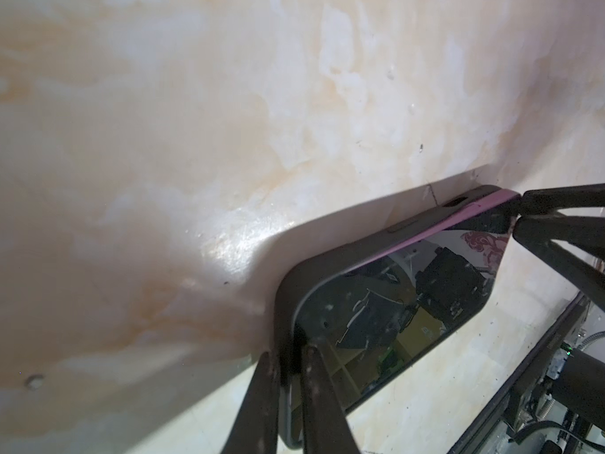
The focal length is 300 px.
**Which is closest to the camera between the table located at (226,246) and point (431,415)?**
table located at (226,246)

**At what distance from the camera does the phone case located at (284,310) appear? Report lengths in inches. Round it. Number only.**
4

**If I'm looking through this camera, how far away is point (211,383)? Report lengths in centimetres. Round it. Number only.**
10

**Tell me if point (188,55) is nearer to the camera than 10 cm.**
yes

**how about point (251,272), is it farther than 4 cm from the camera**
yes

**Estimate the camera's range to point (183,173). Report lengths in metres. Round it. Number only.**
0.07

